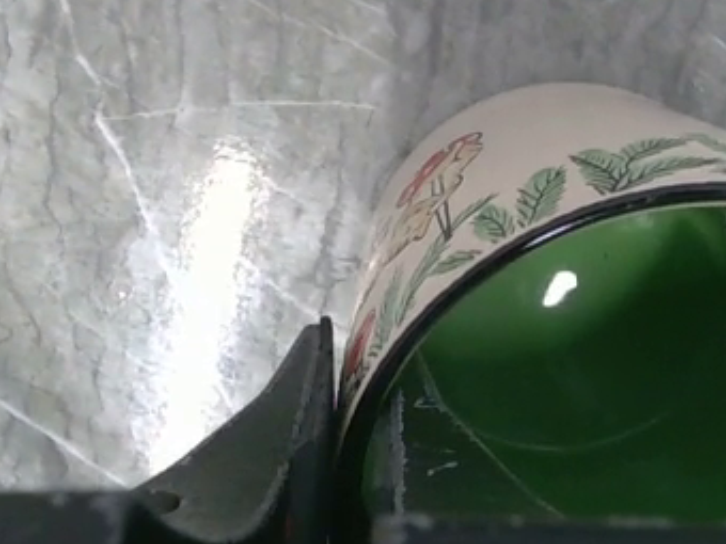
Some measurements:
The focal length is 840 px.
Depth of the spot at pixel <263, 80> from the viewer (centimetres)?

The spot at pixel <263, 80> sits about 20.5 cm away.

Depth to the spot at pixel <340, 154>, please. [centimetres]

Roughly 21.0 cm from the viewpoint.

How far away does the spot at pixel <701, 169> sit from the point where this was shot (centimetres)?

About 10.3 cm from the camera.

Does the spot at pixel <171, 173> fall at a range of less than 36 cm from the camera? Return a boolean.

true

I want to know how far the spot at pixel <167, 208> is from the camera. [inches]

Maybe 8.5 in.

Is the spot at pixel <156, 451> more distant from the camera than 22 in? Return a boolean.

false

